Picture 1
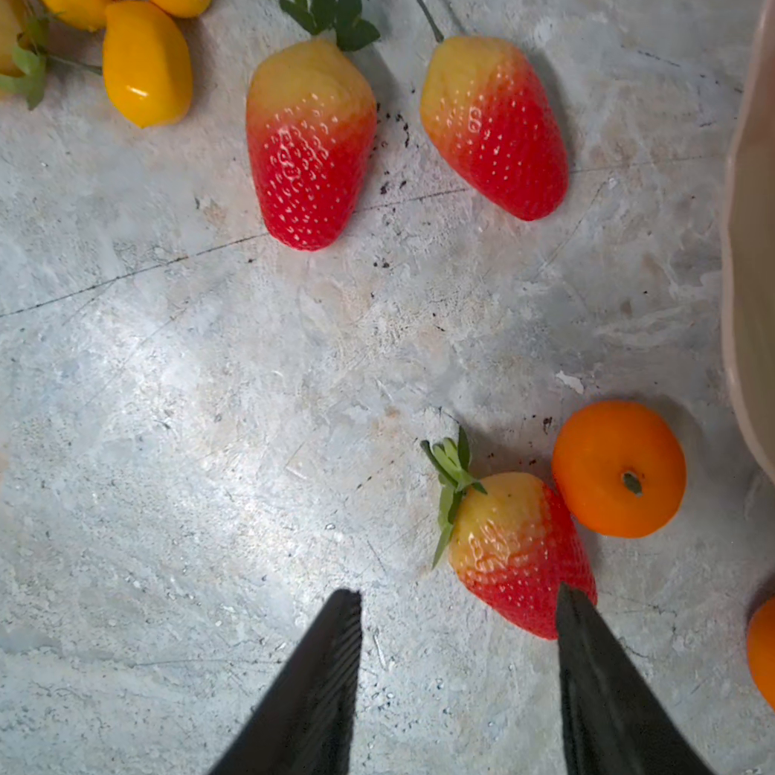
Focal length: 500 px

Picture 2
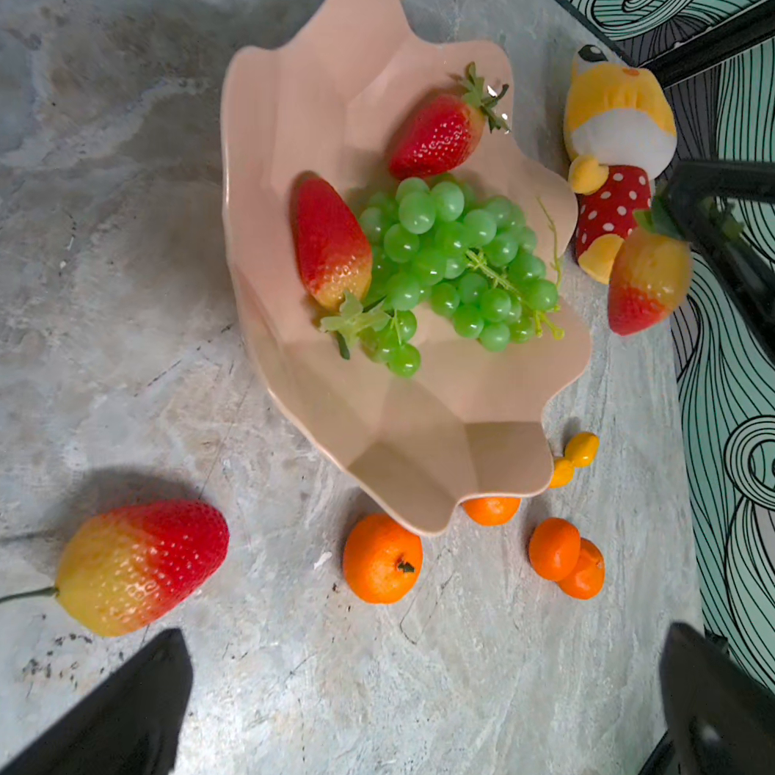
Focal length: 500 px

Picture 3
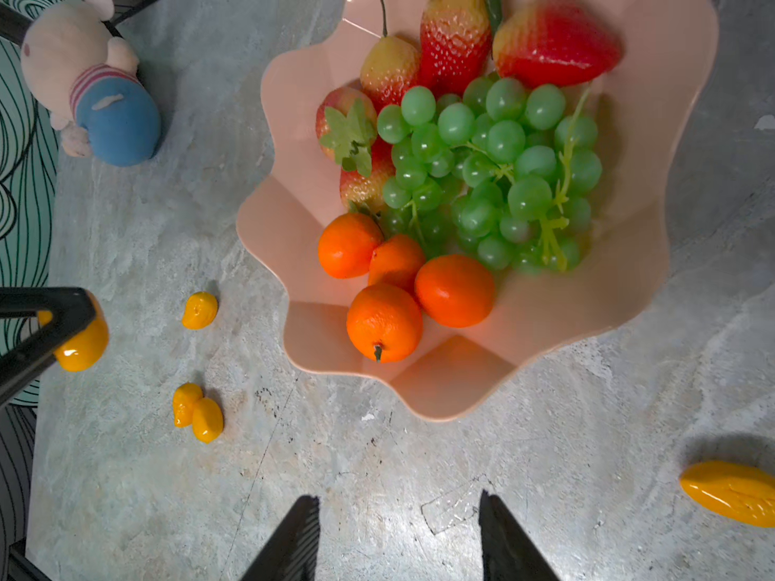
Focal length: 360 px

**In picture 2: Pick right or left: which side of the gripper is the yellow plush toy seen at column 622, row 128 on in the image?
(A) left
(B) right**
(B) right

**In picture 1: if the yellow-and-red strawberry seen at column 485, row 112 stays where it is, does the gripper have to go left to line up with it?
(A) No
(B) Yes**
(A) No

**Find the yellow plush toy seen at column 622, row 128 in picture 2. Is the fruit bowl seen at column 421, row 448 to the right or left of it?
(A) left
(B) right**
(A) left

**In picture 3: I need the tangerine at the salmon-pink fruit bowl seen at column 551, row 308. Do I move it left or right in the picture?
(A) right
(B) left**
(A) right

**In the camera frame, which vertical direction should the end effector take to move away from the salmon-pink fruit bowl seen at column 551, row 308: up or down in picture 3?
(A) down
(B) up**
(A) down

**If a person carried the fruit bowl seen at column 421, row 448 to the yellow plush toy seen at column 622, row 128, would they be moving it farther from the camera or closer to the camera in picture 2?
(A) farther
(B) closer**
(A) farther

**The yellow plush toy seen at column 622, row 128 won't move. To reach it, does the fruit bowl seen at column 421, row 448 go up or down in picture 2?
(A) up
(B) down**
(A) up

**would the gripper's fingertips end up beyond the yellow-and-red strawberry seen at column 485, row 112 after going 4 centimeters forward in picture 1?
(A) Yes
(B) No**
(B) No

